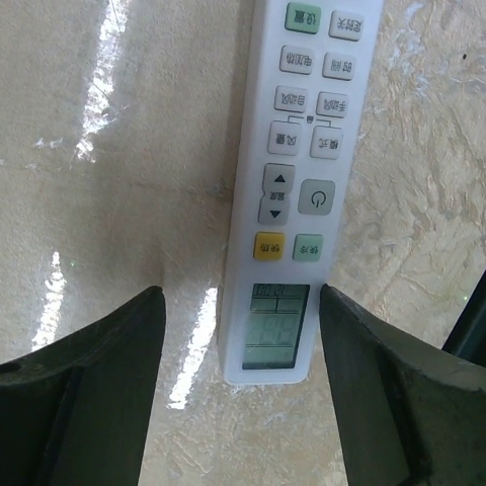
* **tool tip to the white remote control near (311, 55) along axis:** 4.0cm
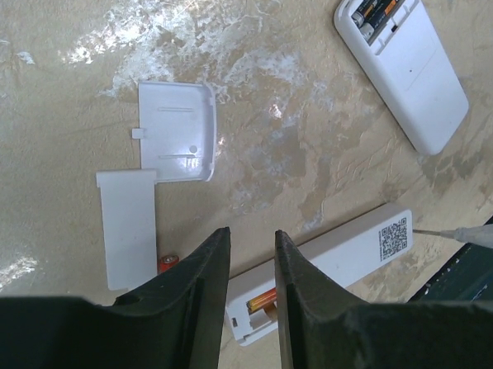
* **tool tip to the battery near (378, 16) along axis:** 11.9cm
